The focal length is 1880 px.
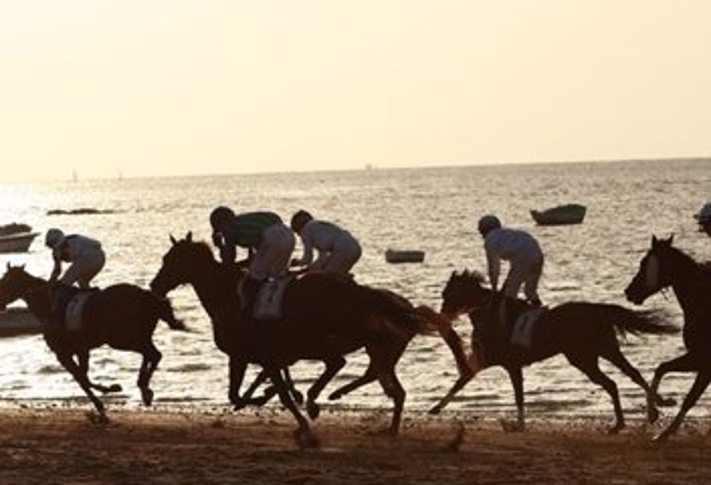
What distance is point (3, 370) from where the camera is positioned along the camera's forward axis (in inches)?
1657

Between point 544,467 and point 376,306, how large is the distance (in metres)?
2.94

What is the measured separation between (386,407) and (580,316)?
7.53m

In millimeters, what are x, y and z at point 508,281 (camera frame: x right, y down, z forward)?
(1843, 478, 22798)

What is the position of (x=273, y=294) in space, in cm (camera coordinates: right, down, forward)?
(-89, 56, 2043)

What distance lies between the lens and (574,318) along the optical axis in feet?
75.1

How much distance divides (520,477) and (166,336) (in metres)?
36.2

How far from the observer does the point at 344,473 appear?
17.6 m

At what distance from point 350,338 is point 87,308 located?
16.0ft

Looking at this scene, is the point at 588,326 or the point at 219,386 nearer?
the point at 588,326

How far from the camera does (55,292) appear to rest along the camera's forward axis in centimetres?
2449

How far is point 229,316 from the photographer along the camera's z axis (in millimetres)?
21130

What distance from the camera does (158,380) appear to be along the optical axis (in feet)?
125

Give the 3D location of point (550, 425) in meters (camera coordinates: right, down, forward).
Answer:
(2.64, 2.48, 25.50)

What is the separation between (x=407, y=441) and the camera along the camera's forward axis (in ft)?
69.5

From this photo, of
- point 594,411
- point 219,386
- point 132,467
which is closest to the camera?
point 132,467

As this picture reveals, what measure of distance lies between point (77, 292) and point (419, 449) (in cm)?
640

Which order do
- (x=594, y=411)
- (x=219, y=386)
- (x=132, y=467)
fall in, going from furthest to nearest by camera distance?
(x=219, y=386) > (x=594, y=411) > (x=132, y=467)

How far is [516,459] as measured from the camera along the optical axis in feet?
62.0

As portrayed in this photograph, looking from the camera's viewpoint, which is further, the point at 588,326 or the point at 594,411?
the point at 594,411

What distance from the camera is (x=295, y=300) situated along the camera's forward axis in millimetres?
20263

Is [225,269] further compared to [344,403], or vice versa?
[344,403]

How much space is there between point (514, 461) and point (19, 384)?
2125 cm
